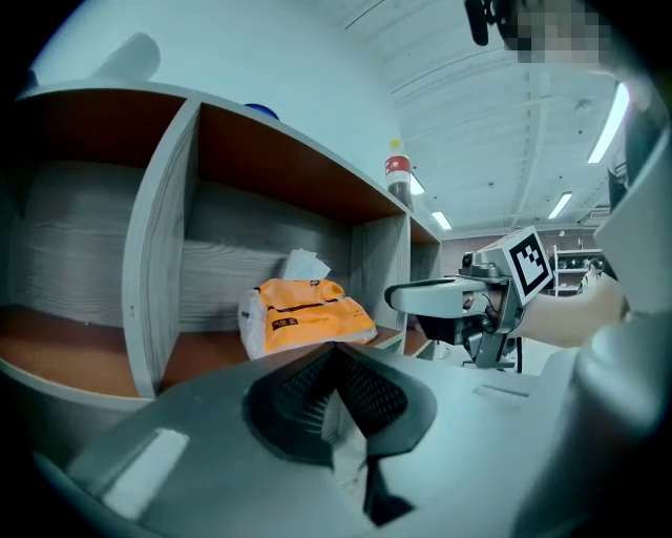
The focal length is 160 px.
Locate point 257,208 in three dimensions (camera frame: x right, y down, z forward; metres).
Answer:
(-0.118, -0.087, 0.217)

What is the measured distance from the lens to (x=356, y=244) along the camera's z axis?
33.5 cm

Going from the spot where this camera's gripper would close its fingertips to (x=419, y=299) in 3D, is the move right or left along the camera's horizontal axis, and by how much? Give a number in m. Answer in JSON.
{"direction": "right", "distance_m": 0.083}

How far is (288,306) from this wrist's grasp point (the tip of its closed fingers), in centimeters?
8.2

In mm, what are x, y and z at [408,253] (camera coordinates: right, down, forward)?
(124, -22, 255)

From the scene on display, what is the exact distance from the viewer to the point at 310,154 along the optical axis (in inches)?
5.41

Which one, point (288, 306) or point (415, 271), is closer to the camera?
point (288, 306)

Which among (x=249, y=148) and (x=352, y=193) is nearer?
(x=249, y=148)

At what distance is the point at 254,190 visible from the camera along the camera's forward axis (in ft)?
0.668

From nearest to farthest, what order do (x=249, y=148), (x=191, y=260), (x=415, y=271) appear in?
1. (x=249, y=148)
2. (x=191, y=260)
3. (x=415, y=271)

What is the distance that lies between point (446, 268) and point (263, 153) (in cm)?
590.3

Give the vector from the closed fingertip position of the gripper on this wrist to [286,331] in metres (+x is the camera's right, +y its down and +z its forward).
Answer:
(-0.057, 0.011, 0.036)

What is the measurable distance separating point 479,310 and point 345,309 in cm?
15.4

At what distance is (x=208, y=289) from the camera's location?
173 mm

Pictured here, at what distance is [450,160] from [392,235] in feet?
8.818

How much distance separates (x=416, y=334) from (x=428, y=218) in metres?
4.539

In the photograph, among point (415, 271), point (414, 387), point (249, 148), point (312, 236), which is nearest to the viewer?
point (414, 387)

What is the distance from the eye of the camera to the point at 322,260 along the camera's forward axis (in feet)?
0.974

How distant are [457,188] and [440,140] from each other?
1382 millimetres

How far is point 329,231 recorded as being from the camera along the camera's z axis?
12.12 inches

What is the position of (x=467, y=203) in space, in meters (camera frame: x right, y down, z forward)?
(2.974, -1.430, 2.837)

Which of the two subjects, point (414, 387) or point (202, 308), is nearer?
point (414, 387)

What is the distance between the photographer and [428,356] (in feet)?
1.331

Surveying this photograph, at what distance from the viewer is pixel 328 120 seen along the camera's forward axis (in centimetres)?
31.2

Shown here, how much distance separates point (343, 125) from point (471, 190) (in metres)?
3.505

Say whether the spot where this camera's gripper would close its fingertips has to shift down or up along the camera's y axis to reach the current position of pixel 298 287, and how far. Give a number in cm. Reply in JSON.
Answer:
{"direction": "up", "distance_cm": 2.9}

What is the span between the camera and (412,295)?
0.163m
